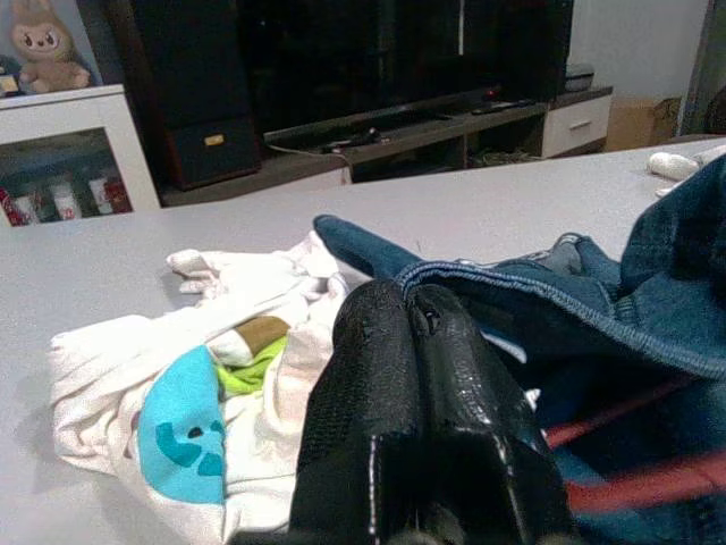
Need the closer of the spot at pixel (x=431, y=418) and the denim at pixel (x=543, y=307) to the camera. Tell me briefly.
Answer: The spot at pixel (x=431, y=418) is closer.
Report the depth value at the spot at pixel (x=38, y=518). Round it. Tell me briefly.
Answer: Estimated at 23 cm.
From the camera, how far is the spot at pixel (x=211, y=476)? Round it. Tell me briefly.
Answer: I'd estimate 21 cm.
